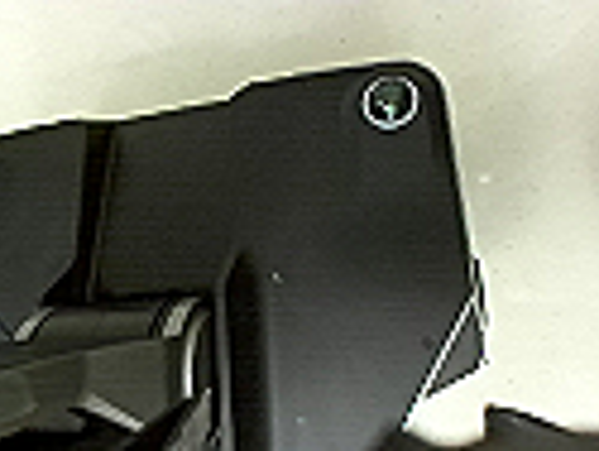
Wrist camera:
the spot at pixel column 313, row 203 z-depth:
431 mm.
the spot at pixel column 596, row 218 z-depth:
646 mm.
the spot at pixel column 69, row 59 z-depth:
859 mm.
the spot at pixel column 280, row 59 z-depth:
772 mm.
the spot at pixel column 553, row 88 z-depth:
677 mm.
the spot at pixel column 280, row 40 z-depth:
776 mm.
